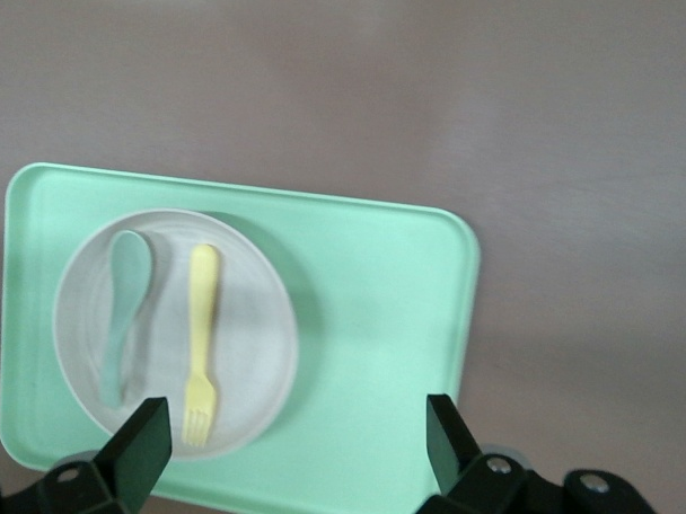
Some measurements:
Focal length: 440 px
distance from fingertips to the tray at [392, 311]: 18.0 cm
